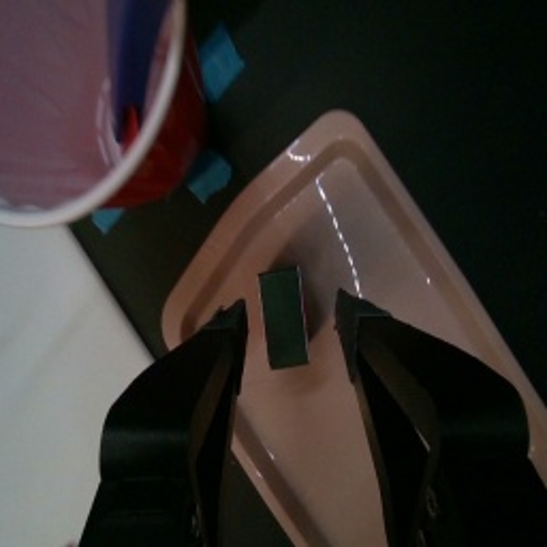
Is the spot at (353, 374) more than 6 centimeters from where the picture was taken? yep
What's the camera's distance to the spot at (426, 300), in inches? Estimated at 7.6 inches.
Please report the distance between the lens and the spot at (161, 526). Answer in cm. The camera is 6.5 centimeters from the spot at (161, 526).
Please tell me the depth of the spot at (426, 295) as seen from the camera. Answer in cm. Roughly 19.3 centimeters.
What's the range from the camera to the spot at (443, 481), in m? Estimated at 0.070 meters.
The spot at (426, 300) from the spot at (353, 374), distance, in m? Straight line: 0.091 meters.
